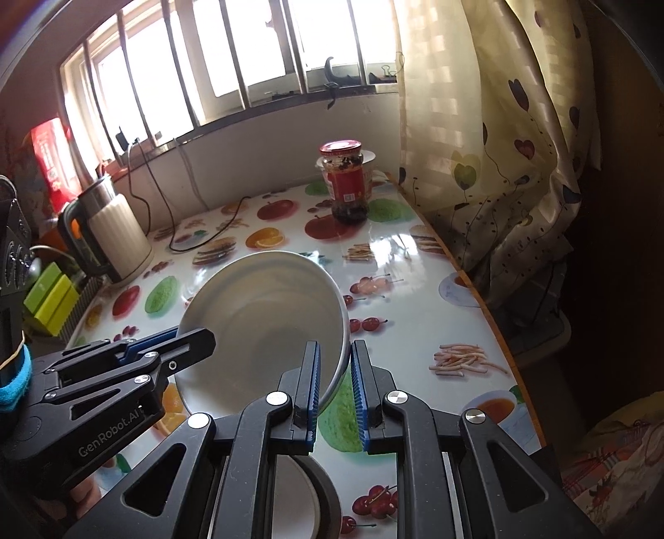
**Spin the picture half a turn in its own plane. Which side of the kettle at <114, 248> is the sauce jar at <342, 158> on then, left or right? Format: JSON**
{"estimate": "left"}

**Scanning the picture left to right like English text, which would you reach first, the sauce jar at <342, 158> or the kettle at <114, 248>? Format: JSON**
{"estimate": "the kettle"}

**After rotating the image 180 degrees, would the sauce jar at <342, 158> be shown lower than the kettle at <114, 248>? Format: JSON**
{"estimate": "yes"}

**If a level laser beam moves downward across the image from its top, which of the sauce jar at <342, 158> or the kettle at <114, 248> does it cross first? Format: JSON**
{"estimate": "the sauce jar"}

